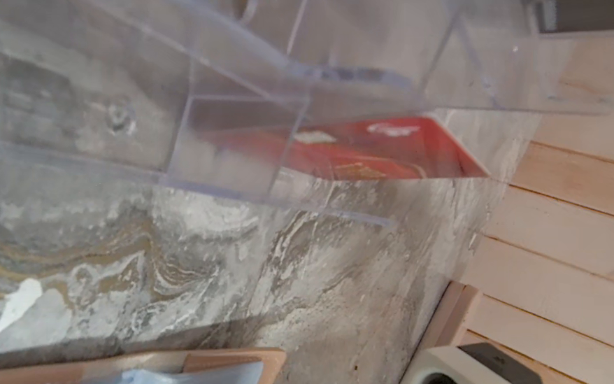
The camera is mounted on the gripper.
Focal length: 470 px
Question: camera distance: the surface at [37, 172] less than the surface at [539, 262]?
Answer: Yep.

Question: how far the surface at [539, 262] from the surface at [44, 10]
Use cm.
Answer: Around 71.2 centimeters.

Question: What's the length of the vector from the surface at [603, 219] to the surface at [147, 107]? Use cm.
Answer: Around 69.2 centimeters.

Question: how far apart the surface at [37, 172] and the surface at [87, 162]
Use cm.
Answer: Around 1.2 centimeters.

